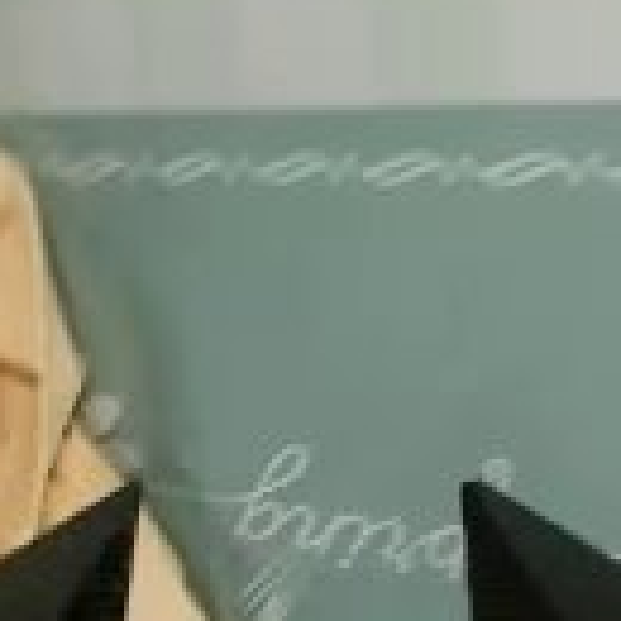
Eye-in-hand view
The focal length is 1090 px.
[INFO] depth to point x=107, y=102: 35.3 cm
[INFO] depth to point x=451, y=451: 32.5 cm
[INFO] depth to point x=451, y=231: 31.6 cm
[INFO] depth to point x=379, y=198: 32.3 cm
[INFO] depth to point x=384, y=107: 31.7 cm
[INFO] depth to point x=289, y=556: 35.0 cm
